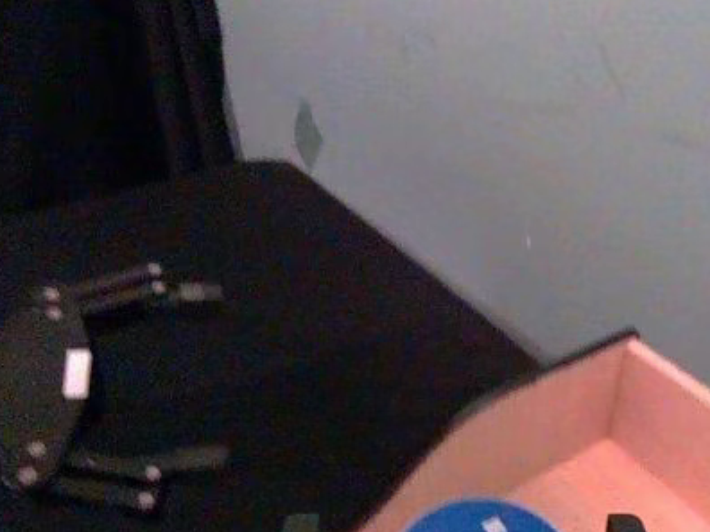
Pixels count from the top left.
how much behind point <441, 371> is point <416, 271>
Tell me briefly.
About 10.9 cm further away.
So which is further, point <316, 260> or point <406, 514>? Tell me briefly.
Point <316, 260>, by depth.
Please determine how far apart point <6, 287> and point <658, 470> are. Tell me briefly.
~53.8 cm
